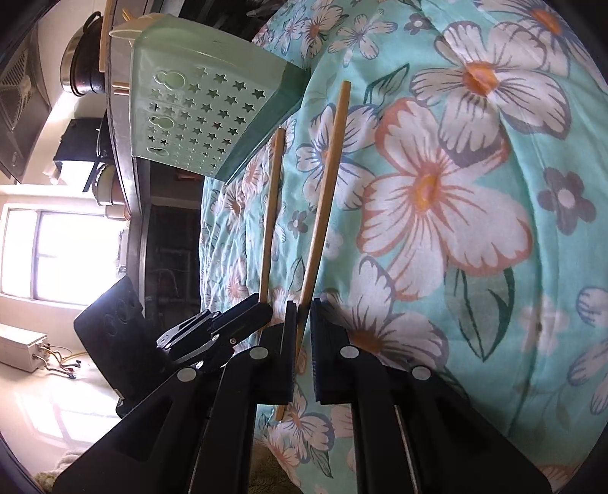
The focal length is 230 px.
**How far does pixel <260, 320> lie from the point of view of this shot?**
6.9 in

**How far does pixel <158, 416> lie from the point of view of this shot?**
1.8 in

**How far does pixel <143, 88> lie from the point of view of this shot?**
4.7 in

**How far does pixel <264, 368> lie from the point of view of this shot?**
2.9 in

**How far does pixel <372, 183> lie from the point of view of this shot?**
3.7 in

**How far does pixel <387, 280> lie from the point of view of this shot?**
3.4 in

